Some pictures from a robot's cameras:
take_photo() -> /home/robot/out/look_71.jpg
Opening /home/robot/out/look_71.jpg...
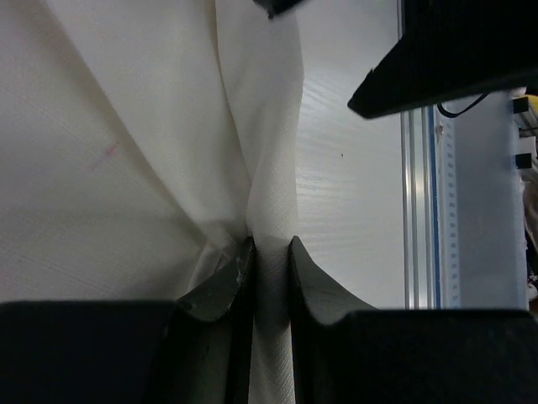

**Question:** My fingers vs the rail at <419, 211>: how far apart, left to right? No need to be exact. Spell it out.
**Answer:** Fourteen centimetres right.

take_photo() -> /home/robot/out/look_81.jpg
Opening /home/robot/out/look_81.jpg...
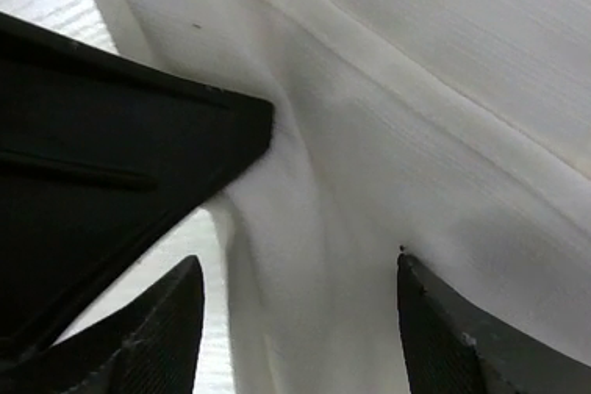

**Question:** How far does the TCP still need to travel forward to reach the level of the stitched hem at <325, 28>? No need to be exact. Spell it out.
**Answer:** Four centimetres.

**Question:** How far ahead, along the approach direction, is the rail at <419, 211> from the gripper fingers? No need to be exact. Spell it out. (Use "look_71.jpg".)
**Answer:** Ten centimetres.

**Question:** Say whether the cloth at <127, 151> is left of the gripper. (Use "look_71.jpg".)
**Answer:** Yep.

